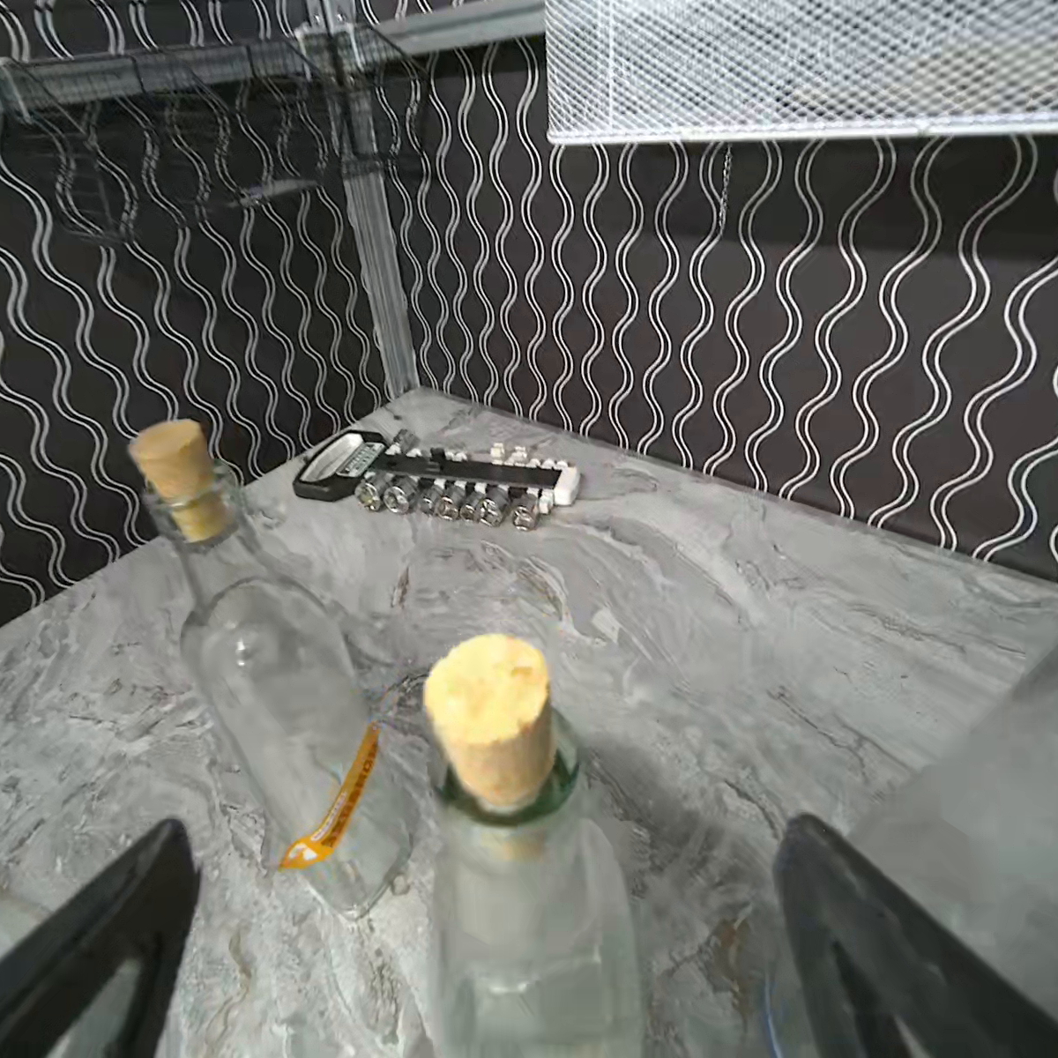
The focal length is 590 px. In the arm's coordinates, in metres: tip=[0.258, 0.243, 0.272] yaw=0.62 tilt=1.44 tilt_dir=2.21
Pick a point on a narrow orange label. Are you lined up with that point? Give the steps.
Narrow orange label: pixel (344, 800)
Where the gripper would land if lowered vertically: below the picture
Gap right in the picture: about -0.091 m
Gap up in the picture: about 0.117 m
Picture right, in the arm's axes = (cos(yaw), sin(yaw)) = (cos(0.62), sin(0.62)) = (0.814, 0.581)
Picture up, in the arm's axes = (-sin(yaw), cos(yaw)) = (-0.581, 0.814)
Move = gap right * picture right + gap up * picture up = -0.091 * (0.814, 0.581) + 0.117 * (-0.581, 0.814) = (-0.142, 0.042) m
Target = tip + move = (0.258, 0.243) + (-0.142, 0.042) = (0.116, 0.285) m
Length of the move = sqrt((-0.142)^2 + 0.042^2) = 0.148 m
Lined up (within 0.02 m)? 0.148 >= 0.02, so no
